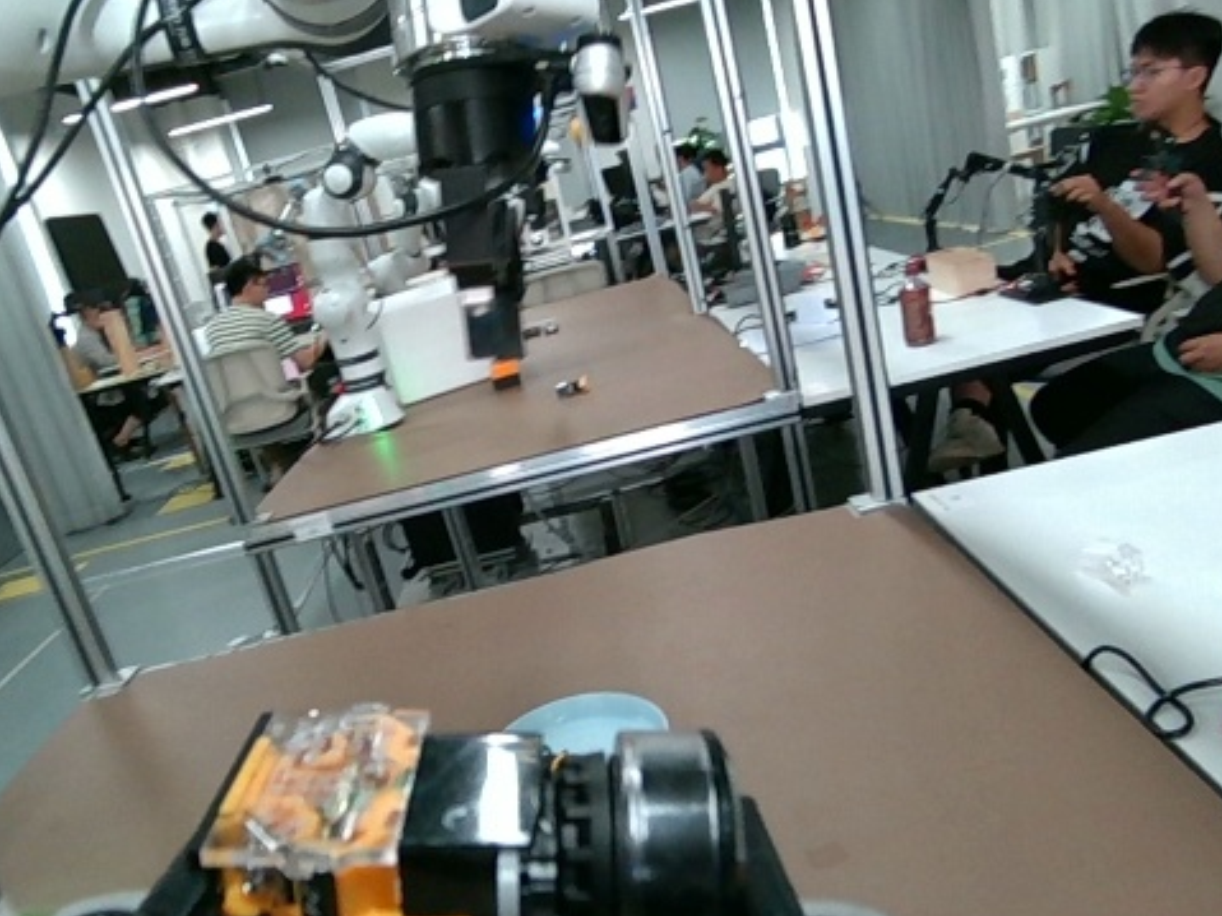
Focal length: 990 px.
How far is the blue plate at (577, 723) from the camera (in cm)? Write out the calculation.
Actual size ≈ 16.3 cm
Edges: (516, 722), (667, 722)
Size in the image = 667 - 516 = 151 px
Distance = focal length · actual size / size in the image = 990 · 16.3 / 151 = 106.9 cm
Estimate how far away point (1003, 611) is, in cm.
104.5
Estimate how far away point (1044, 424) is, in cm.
230.4
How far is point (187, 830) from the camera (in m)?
1.016
